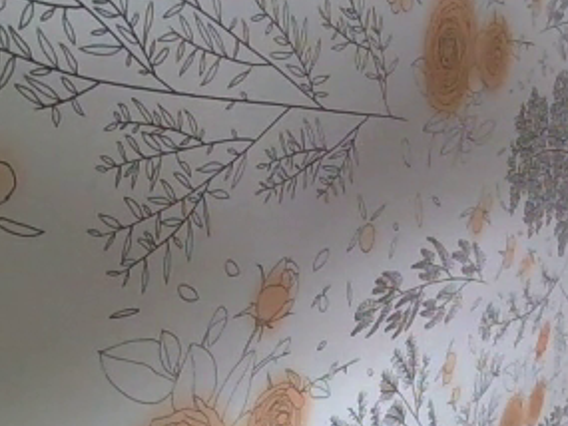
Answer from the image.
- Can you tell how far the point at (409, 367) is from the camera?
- That's 11.3in.
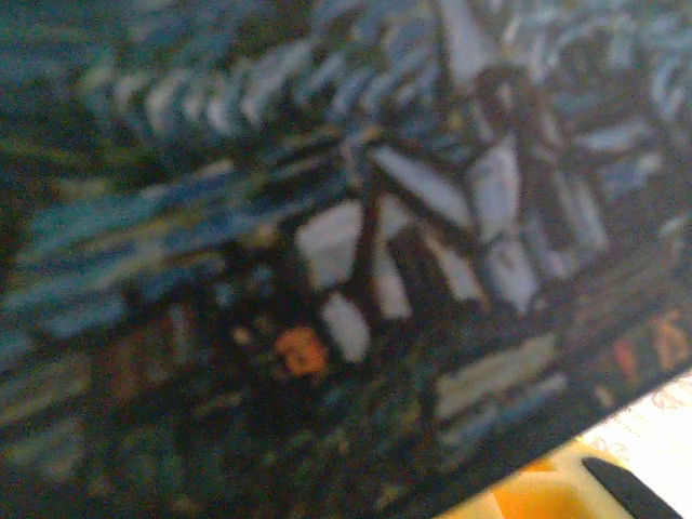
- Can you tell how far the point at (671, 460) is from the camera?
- That's 21.2in.
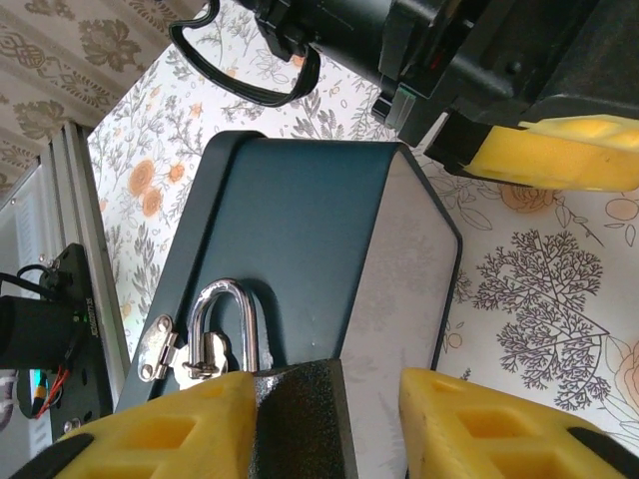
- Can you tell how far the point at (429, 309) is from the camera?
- That's 7.1in.
